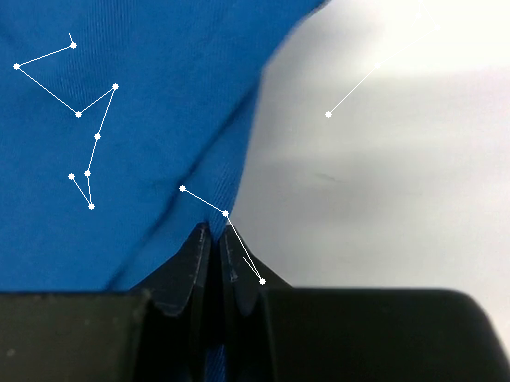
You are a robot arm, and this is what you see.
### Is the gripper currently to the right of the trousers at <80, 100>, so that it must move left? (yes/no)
yes

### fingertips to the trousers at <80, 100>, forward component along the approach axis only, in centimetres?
6.7

